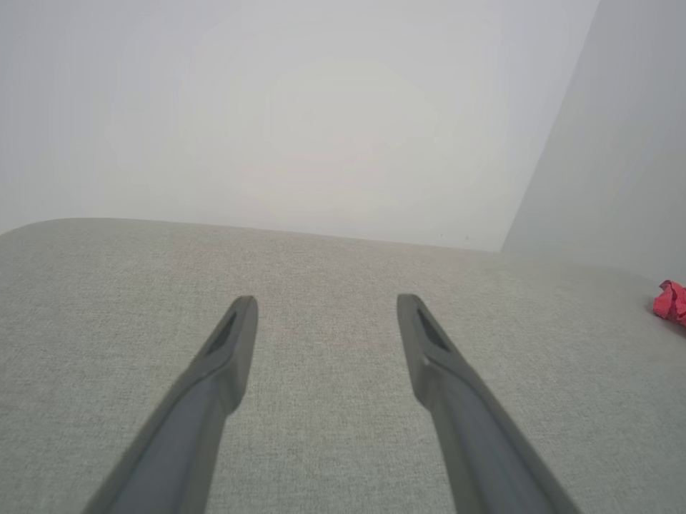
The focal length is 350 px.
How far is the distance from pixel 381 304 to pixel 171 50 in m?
0.55

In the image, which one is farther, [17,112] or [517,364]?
[17,112]

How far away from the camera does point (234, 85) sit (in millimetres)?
594

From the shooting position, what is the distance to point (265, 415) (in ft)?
0.77

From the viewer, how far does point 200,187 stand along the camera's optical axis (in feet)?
2.19

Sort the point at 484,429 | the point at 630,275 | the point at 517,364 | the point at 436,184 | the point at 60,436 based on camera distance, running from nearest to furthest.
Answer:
the point at 484,429, the point at 60,436, the point at 517,364, the point at 630,275, the point at 436,184

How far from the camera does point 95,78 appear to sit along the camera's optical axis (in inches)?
21.95

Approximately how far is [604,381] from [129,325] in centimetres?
42.1

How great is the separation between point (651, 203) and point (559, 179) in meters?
0.27

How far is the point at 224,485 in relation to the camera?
196mm

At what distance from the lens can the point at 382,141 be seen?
681mm

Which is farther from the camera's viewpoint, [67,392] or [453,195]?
[453,195]

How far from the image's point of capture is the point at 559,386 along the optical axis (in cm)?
30.5

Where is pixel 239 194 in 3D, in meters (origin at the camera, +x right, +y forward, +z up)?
(-0.205, 0.687, 0.124)

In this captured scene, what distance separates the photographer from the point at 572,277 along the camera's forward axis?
1.620 feet

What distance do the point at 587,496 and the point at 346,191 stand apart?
1.932ft

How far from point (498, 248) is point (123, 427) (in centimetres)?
81.6

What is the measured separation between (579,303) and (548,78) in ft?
1.56

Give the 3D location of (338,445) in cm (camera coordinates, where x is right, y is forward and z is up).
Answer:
(-0.3, 22.6, -12.1)

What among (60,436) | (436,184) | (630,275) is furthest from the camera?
(436,184)

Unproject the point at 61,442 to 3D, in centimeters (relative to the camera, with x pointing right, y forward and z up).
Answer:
(-16.6, 19.7, -11.0)

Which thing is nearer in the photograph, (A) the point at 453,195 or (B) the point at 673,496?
(B) the point at 673,496

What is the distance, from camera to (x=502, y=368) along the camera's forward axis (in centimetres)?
30.9
